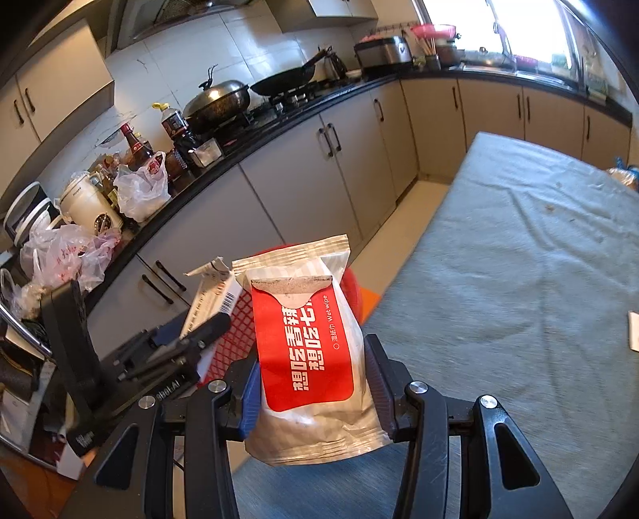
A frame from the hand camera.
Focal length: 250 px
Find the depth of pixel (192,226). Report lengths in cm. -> 61.2
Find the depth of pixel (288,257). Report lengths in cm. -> 14.1
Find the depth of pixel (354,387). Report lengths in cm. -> 9.6
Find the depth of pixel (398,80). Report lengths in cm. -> 101.6
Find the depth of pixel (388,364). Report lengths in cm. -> 9.0
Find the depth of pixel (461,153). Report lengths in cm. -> 114.5
